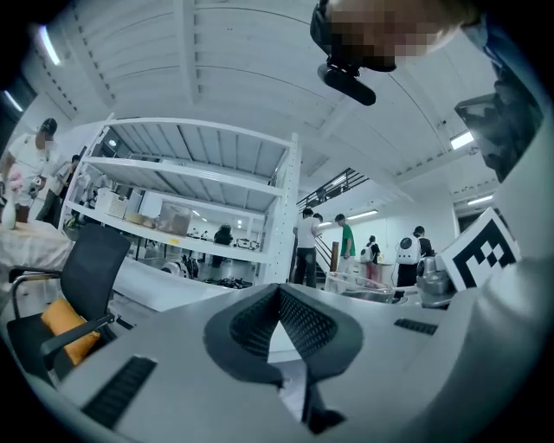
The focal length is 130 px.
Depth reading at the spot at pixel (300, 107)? About 1.39m from the camera.
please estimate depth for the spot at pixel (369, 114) Roughly 1.21m.
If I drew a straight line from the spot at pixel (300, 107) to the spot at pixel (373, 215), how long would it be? It's about 3.87m.
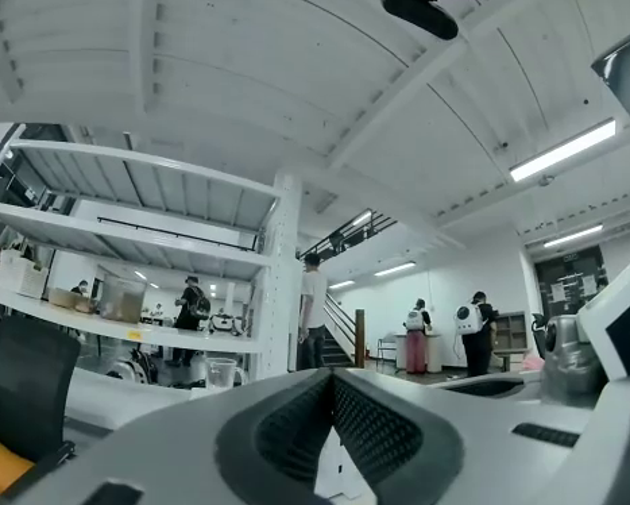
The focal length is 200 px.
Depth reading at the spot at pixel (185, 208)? About 1.31m from the camera.
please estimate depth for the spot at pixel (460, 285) Roughly 3.35m.
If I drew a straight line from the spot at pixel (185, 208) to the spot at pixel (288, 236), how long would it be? It's about 0.77m.
